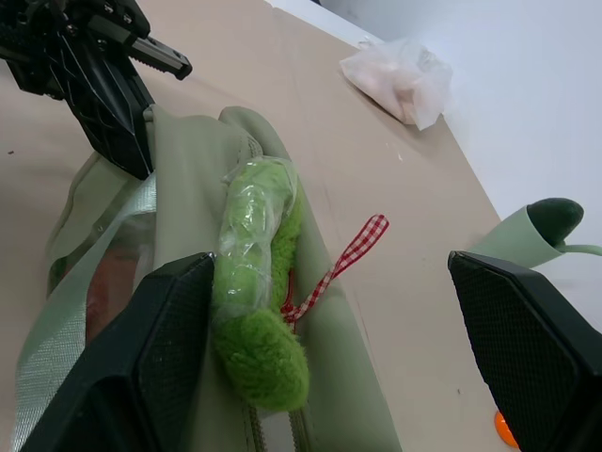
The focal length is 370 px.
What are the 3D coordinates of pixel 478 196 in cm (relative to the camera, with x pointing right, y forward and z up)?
(31.5, 64.8, 5.0)

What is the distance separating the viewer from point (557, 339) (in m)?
0.062

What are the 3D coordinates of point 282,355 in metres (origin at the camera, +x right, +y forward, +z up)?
(-0.003, 0.081, -0.028)

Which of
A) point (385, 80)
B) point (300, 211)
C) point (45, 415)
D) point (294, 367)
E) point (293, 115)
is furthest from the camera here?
point (385, 80)

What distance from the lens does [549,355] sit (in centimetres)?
6.3

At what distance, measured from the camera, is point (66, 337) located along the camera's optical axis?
0.126m

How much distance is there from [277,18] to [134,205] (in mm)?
568

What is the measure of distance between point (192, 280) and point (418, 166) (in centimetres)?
55.4

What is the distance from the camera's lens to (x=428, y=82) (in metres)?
0.658

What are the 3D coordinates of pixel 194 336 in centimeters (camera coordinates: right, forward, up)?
(-2.3, 8.2, -2.5)

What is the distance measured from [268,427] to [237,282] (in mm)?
41

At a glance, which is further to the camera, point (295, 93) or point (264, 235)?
point (295, 93)

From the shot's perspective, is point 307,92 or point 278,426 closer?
point 278,426

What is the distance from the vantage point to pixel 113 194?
16.4 cm

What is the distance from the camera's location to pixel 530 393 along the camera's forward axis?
70 mm

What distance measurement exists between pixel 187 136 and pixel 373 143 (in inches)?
17.78

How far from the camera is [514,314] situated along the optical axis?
2.85 inches

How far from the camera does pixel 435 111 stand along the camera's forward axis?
0.659 metres

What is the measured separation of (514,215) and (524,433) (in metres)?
0.459

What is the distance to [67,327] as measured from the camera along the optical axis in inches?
5.00

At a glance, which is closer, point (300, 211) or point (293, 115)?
point (300, 211)

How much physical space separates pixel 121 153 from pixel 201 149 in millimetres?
48

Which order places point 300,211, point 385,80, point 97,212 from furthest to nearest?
point 385,80 > point 97,212 > point 300,211
